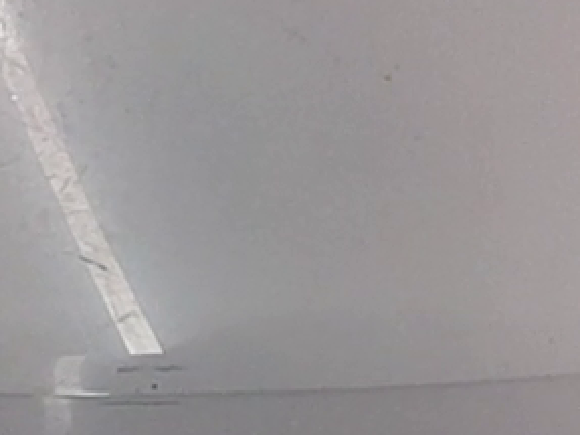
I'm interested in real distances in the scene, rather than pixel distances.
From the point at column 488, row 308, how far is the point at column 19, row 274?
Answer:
7.3cm
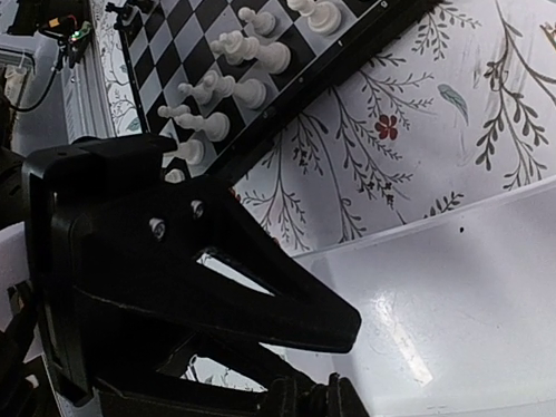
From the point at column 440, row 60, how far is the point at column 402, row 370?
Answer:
16.3cm
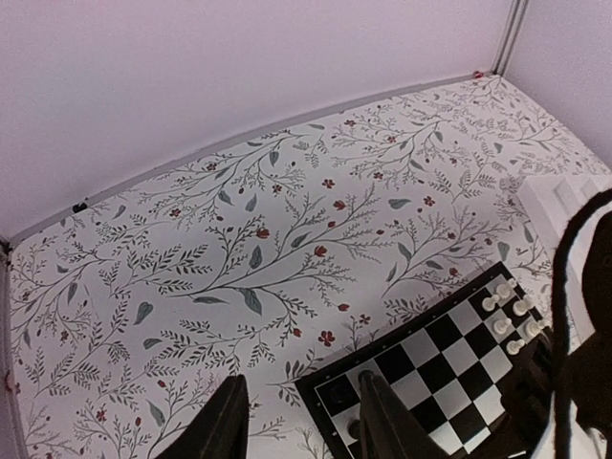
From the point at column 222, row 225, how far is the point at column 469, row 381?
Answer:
33.9cm
